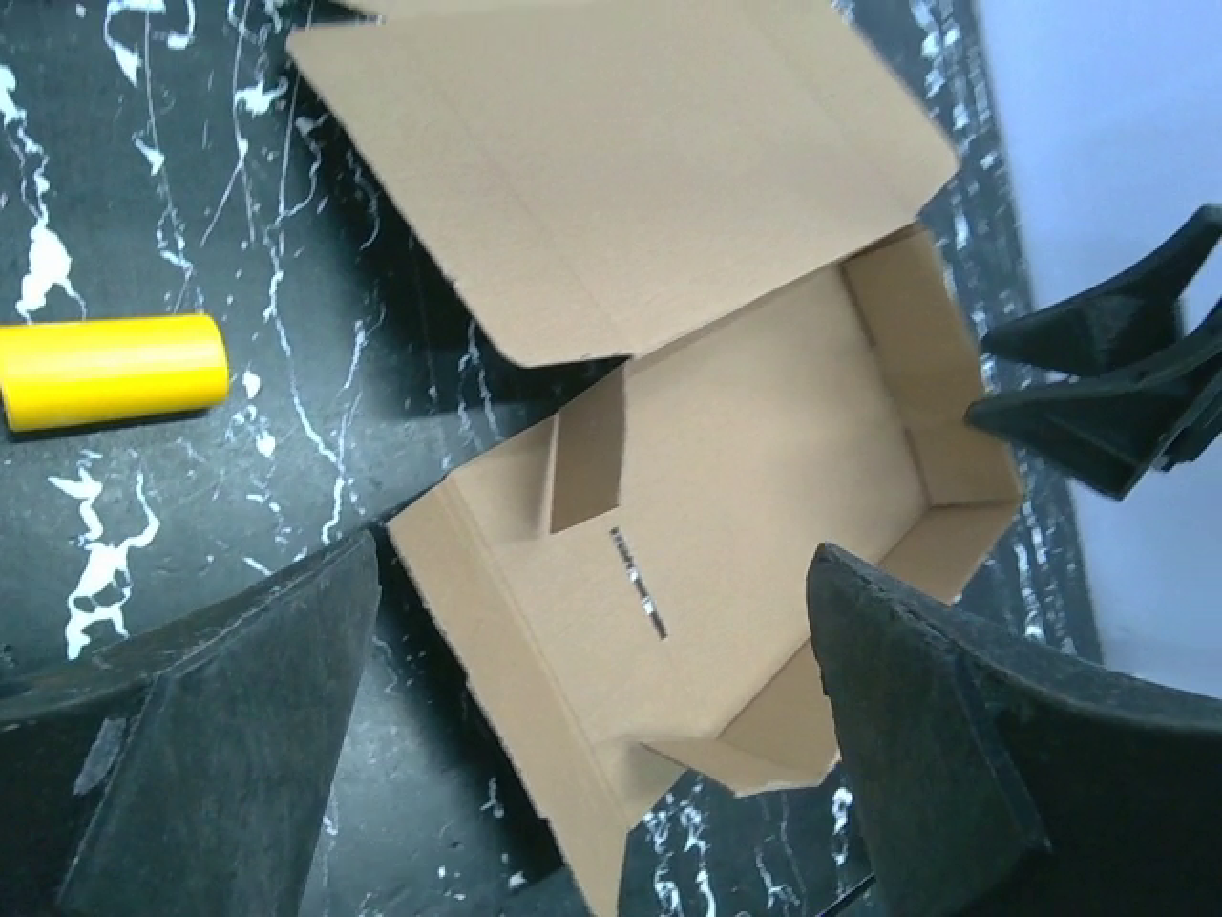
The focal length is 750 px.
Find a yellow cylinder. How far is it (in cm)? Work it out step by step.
Location: (69, 373)
Endpoints: (110, 320), (117, 419)
Size in the image = sqrt((117 - 110)^2 + (419 - 320)^2) = 99 px
Real size: about 3.0 cm
Depth = focal length * real size / size in the image = 750 * 3.0 / 99 = 22.7 cm
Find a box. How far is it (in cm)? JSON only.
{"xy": [680, 186], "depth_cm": 34.3}
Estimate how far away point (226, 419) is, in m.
0.258
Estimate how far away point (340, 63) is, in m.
0.279
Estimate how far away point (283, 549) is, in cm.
26.4
